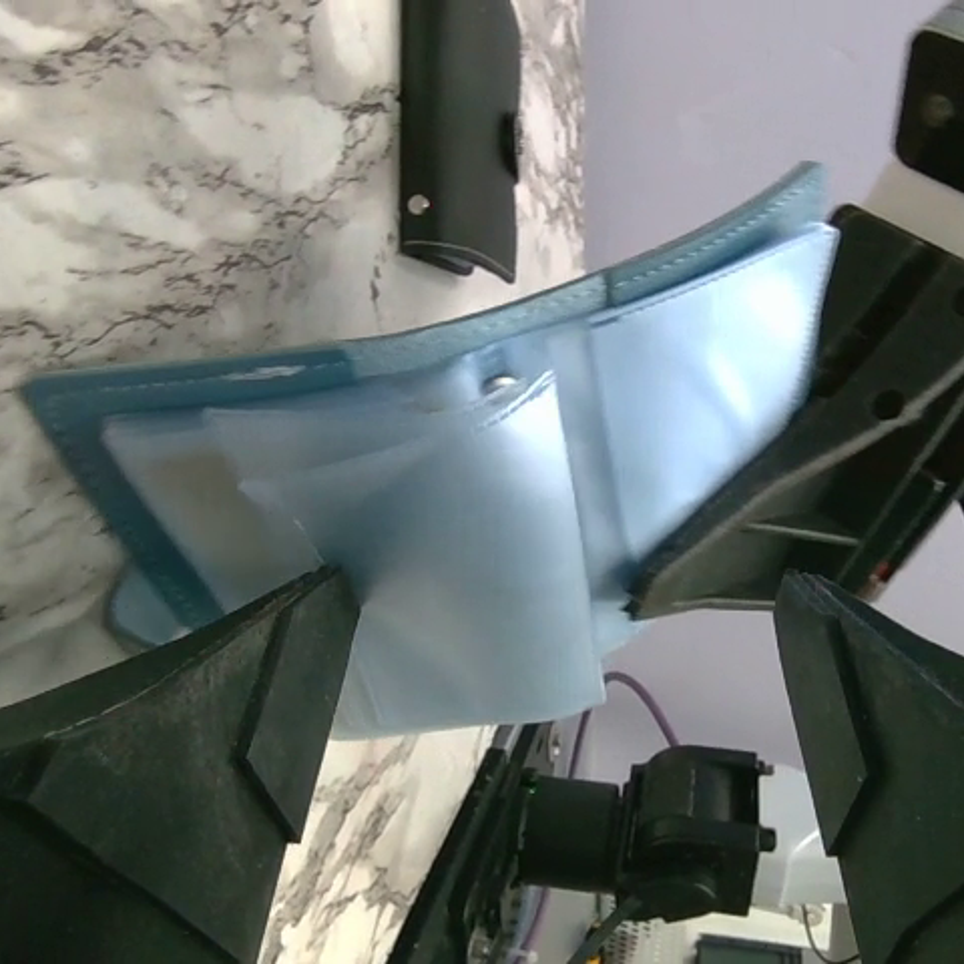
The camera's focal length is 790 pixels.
How far to the side of the end effector does the black wallet lie?
Left by 4.2 cm

The card holder at [454, 527], left or right of the fingertips, and how much?
Left by 1.8 cm

